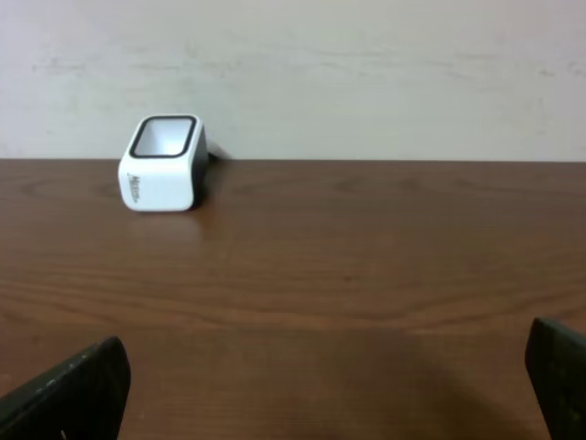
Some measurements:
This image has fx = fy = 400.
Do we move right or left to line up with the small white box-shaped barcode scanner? left
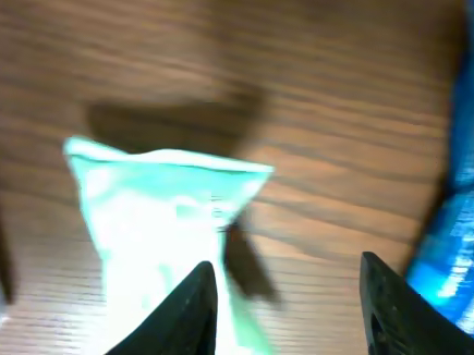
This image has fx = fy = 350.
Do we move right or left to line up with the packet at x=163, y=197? left
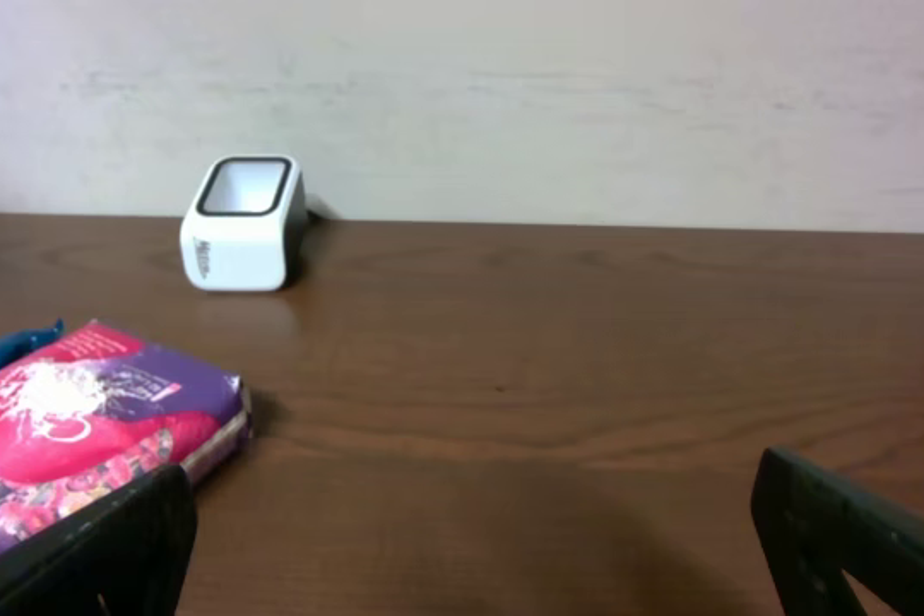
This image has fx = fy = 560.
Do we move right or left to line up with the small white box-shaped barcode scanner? left
